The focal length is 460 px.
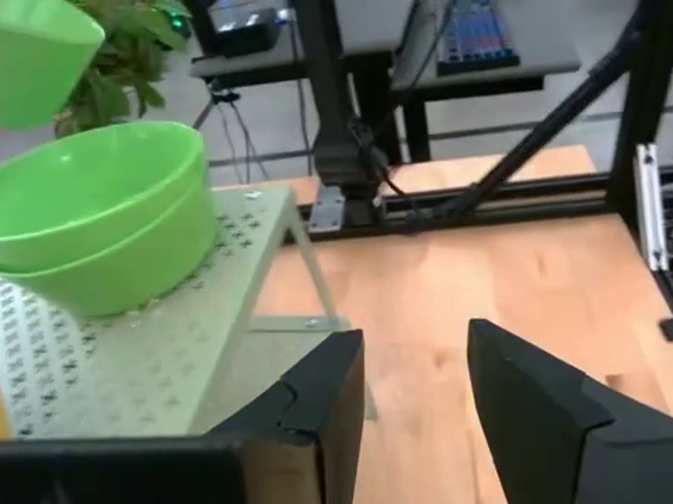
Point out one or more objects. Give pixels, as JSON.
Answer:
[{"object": "stacked green bowls", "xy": [84, 210]}]

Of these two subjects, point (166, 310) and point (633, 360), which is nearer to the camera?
point (166, 310)

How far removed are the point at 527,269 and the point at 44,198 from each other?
503 mm

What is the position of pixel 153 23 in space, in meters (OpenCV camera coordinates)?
(-0.189, -0.238, 0.484)

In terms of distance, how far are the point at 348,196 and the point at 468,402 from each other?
33.3 centimetres

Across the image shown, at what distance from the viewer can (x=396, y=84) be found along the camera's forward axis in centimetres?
86.7

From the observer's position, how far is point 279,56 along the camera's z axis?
91.9 cm

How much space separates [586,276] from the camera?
527 millimetres

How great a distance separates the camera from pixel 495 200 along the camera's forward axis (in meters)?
0.65

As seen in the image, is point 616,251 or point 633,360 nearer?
point 633,360

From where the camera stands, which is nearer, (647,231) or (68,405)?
(68,405)

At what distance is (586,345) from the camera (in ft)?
1.52

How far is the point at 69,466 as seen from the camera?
3.7 centimetres

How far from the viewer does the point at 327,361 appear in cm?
8.2

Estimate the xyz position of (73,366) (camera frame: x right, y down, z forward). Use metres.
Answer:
(-0.119, 0.052, 0.213)

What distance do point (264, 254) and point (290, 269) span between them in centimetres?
41.1

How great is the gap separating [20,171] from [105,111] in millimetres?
240

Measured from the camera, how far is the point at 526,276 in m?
0.55
